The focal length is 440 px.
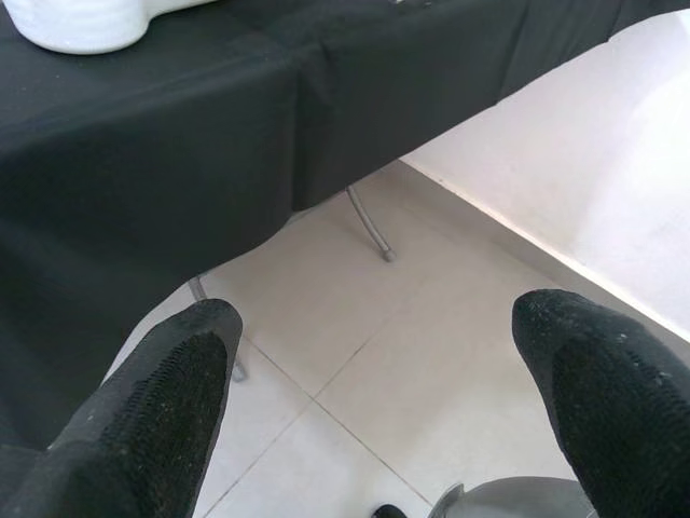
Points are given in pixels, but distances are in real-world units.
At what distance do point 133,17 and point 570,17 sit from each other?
1.602ft

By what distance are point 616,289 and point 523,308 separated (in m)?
1.115

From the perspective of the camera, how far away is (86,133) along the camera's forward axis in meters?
0.219

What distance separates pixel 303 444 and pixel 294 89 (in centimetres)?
71.4

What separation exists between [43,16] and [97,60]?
0.029 metres

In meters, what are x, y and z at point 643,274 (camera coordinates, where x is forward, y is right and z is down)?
(0.991, 0.632, 0.027)

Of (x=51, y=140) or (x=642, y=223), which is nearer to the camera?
(x=51, y=140)

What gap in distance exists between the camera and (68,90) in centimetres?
22.6

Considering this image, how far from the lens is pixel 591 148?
901 millimetres

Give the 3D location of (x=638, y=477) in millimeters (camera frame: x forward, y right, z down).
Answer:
(64, 40, 31)

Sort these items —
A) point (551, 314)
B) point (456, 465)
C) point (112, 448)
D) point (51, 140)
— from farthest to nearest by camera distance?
point (456, 465), point (51, 140), point (551, 314), point (112, 448)

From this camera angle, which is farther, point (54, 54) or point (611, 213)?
point (611, 213)

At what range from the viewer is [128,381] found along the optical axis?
0.220ft

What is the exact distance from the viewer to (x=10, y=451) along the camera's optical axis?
2.28 inches

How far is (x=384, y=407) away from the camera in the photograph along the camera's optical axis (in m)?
0.902

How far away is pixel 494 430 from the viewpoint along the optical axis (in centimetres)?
90.1

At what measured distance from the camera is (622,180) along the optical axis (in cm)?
90.0

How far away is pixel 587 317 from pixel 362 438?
0.847 meters

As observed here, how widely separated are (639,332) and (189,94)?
246 mm

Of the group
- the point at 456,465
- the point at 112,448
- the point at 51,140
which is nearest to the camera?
the point at 112,448

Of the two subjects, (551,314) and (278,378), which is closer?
(551,314)

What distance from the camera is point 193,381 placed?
0.247ft

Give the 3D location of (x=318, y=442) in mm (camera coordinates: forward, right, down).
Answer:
(845, -74, 344)
